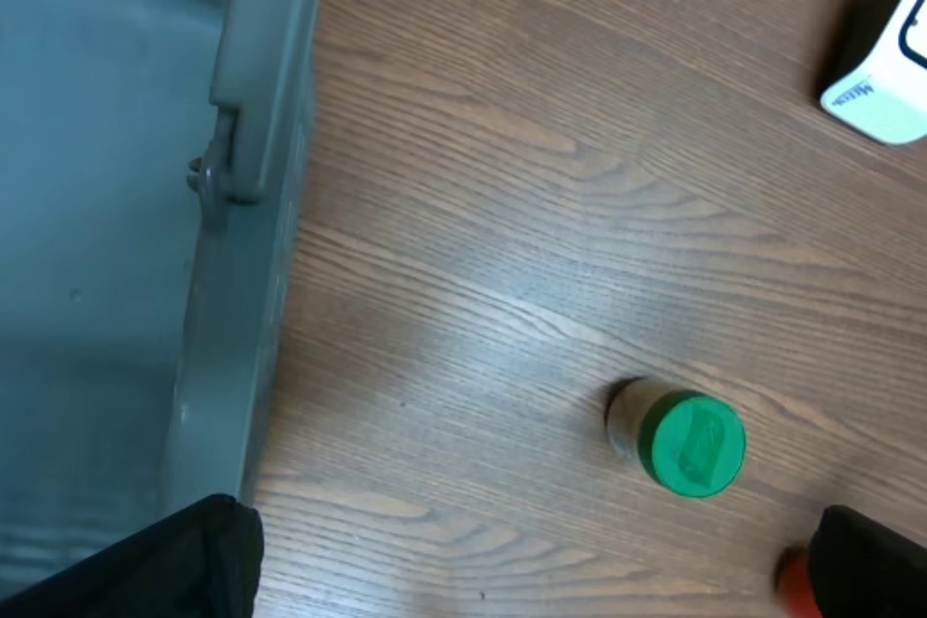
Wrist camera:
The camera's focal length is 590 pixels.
**How much lateral travel brings the tool tip in line with the green-lidded jar seen at (674, 428) in cm? Number only. Count right as positive.**
8.9

**How far apart sideways are the gripper tips and the grey bin seen at (123, 270), and in what direction in cm? Number only. Positive means right.**
-25.4

